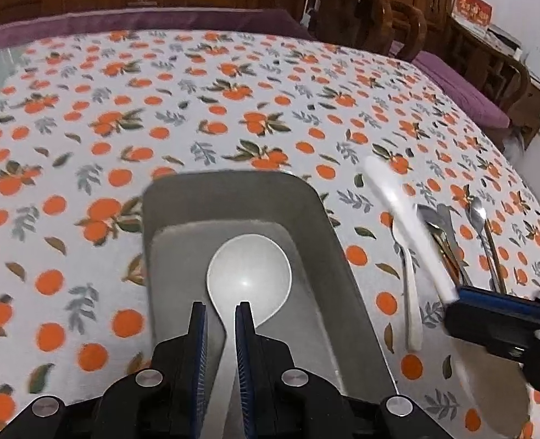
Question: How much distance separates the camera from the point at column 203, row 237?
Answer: 25.4 centimeters

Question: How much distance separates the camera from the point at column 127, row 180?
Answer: 27.7 centimeters

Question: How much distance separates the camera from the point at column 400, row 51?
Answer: 83.1 centimeters

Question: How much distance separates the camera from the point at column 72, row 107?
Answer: 32.8 centimeters

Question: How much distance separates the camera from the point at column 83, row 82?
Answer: 36.9 centimeters

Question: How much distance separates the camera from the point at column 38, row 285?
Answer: 19.5 centimeters

